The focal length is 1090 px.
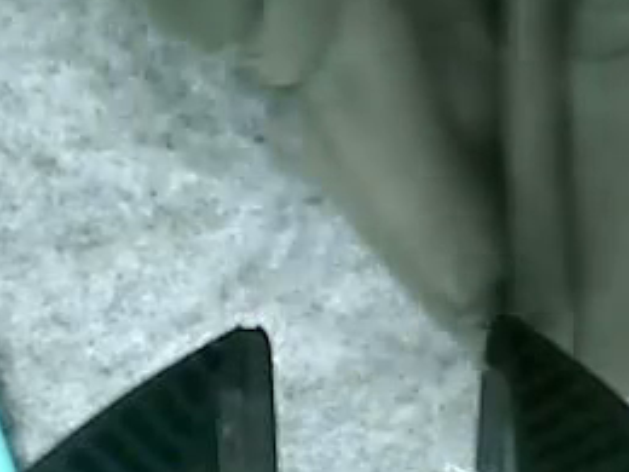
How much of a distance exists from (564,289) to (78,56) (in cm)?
6.8

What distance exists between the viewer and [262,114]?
0.131m

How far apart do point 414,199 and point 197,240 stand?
0.029 meters

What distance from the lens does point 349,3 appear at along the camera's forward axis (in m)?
0.122

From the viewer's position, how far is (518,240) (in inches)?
5.38

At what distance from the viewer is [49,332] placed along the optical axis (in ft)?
0.493

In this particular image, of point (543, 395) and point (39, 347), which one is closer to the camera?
point (543, 395)

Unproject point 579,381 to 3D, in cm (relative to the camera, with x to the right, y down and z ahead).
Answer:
(2.9, 1.6, 11.8)

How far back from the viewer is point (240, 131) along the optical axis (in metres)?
0.133

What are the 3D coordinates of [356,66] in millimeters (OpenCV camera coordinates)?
(5, -20, 127)

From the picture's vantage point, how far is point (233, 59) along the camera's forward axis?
0.415 feet

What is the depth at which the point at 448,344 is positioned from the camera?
0.155 m

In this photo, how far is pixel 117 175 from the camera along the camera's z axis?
0.445 ft

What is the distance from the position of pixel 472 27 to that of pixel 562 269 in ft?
0.113

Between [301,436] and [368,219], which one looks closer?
[368,219]

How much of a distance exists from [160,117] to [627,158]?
57 millimetres

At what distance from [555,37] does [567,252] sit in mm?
30

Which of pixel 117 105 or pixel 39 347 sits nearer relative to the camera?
pixel 117 105

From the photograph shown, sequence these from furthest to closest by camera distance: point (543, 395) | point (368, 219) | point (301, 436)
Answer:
point (301, 436)
point (368, 219)
point (543, 395)

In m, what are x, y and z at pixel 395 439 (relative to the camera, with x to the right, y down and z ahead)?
(0.012, 0.031, 0.166)

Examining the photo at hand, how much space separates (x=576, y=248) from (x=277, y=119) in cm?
4.2

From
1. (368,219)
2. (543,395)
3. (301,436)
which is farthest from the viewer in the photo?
(301,436)

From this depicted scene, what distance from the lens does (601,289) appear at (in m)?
0.143
